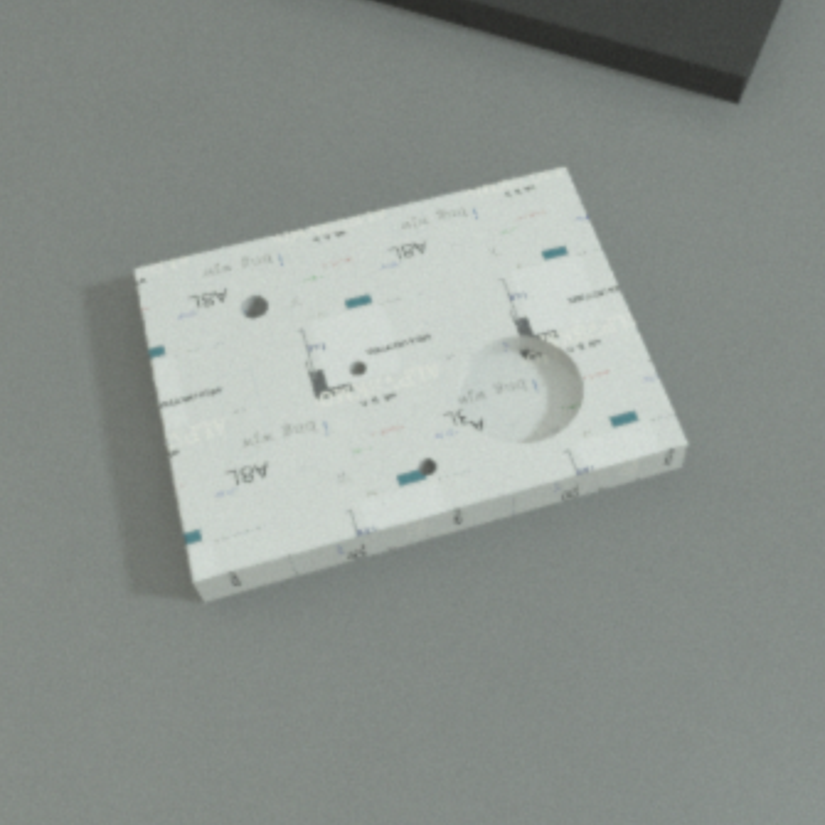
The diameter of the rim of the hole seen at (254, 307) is 0.8 cm.
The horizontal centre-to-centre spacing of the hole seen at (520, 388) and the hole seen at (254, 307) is 7.9 cm.
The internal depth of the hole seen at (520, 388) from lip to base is 0.7 cm.
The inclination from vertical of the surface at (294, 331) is 90 deg.
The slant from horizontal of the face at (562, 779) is 0 deg.
